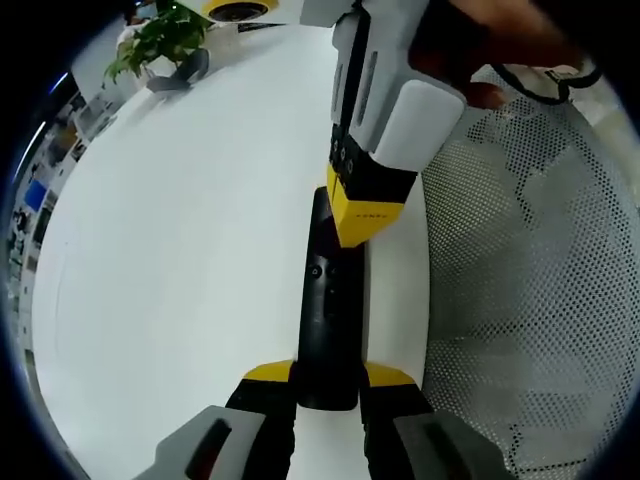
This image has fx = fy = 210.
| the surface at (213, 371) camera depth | 0.12 m. |
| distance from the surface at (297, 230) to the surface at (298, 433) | 0.15 m. |
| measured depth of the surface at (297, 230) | 0.16 m. |
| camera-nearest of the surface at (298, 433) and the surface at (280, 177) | The surface at (298, 433). |
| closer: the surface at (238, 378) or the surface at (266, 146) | The surface at (238, 378). |
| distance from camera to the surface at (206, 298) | 0.14 m. |
